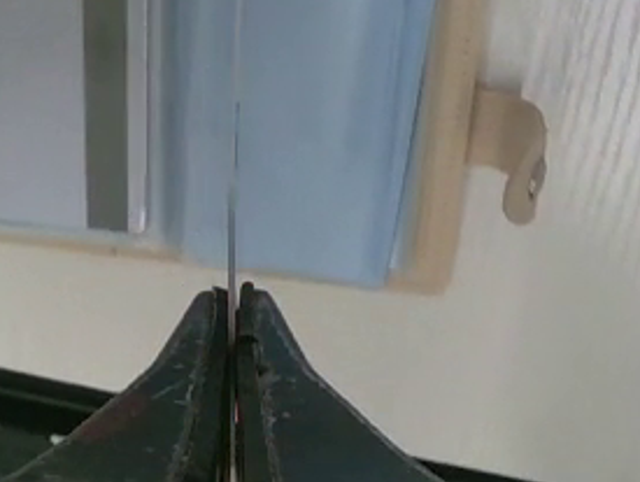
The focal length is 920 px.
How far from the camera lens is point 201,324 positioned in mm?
122

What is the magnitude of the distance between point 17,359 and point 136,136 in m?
0.097

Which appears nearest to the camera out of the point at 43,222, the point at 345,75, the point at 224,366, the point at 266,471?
the point at 266,471

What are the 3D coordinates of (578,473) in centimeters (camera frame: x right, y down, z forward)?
(7.9, 7.2, 29.2)

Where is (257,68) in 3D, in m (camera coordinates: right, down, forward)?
(-0.017, -0.047, 0.248)

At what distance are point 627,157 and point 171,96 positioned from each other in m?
0.126

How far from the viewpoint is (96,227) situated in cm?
27.3

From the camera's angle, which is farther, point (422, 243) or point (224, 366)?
point (422, 243)

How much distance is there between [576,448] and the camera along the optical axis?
0.289 meters

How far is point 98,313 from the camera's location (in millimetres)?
293

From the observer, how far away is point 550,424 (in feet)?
0.940

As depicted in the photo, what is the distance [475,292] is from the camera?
27.2cm

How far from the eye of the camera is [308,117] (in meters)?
0.251

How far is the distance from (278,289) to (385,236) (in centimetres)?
3.9

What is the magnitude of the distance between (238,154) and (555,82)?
0.290 feet

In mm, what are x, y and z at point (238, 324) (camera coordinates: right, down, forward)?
(-11, 11, 125)

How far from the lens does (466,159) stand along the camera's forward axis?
0.838 ft

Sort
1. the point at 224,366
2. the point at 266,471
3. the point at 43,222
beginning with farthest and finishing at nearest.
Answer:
1. the point at 43,222
2. the point at 224,366
3. the point at 266,471

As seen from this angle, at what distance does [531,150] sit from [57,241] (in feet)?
0.478

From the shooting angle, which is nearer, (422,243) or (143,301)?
(422,243)

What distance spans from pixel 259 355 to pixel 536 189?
12.2cm

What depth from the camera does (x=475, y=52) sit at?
24.2cm
